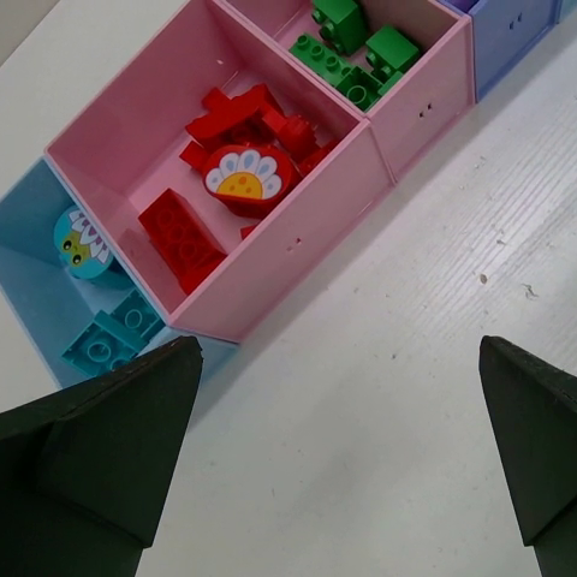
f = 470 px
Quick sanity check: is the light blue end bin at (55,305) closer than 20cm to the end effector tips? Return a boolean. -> false
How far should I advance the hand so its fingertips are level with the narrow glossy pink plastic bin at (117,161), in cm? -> 20.7cm
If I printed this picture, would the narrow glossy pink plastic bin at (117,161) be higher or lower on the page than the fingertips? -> higher
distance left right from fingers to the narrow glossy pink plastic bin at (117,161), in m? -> 0.165m to the left
